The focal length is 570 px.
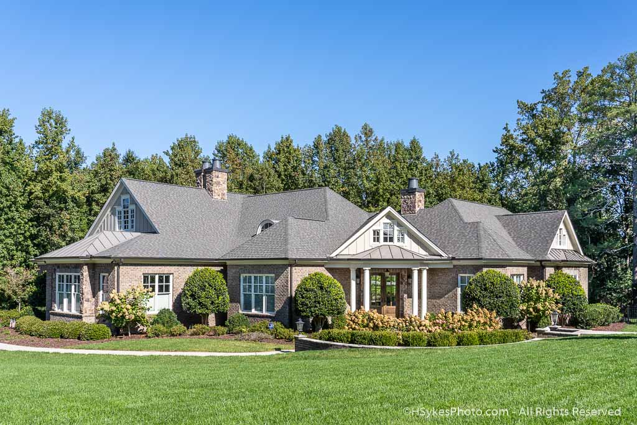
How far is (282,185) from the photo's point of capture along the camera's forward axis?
4628 centimetres

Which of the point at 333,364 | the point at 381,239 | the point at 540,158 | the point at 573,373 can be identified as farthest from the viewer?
the point at 540,158

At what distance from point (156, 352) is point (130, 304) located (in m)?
5.01

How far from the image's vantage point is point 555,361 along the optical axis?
11.8 m

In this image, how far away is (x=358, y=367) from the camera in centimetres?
1239

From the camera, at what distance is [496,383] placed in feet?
31.1

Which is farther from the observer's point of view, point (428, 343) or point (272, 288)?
point (272, 288)

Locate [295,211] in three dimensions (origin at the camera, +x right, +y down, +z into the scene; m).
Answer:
(-1.26, -0.07, 30.69)

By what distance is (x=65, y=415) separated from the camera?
878 centimetres

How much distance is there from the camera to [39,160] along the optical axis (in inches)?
1400

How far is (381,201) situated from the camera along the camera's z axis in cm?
4344

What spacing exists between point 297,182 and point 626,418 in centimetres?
3952

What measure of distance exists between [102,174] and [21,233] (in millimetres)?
13899

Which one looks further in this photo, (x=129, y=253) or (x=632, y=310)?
(x=632, y=310)

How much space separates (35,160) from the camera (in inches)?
1410

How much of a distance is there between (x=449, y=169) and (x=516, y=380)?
51.1m

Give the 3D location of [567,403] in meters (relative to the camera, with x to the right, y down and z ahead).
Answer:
(3.48, 2.68, 7.95)

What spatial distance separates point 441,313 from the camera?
20688mm

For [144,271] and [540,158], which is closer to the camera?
[144,271]

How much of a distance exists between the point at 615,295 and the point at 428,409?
28.9 m

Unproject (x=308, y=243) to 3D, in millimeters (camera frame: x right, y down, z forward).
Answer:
(-464, 1406, 25625)

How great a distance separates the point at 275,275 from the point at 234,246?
5574 millimetres

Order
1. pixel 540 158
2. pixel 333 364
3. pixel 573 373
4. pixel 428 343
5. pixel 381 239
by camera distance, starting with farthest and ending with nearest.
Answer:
pixel 540 158 → pixel 381 239 → pixel 428 343 → pixel 333 364 → pixel 573 373
